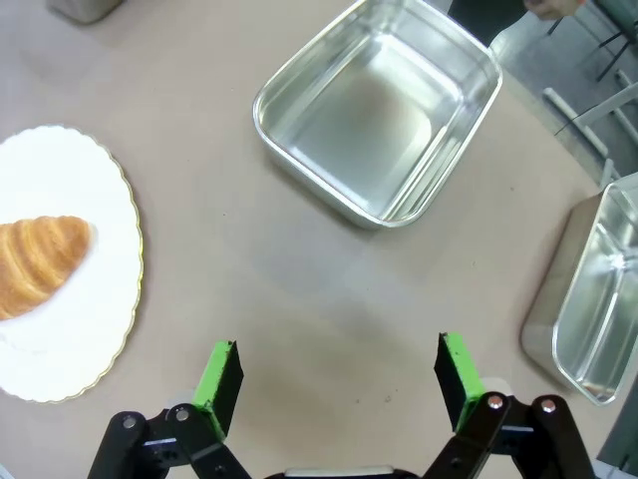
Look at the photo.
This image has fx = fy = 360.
measured distance the surface at (610, 249) to the surface at (62, 106)	0.560 m
lens-to-surface at (610, 249) distance	0.299 m
spatial distance the surface at (568, 29) to the surface at (456, 392)	2.297 m
the surface at (62, 106) camera range	0.243 m
camera depth of the surface at (456, 392)	0.113 m
line length the surface at (138, 172) to the surface at (359, 126)	0.177 m
more remote of the surface at (568, 29) and the surface at (359, 126)	the surface at (568, 29)
the surface at (138, 172) depth value	0.248 m
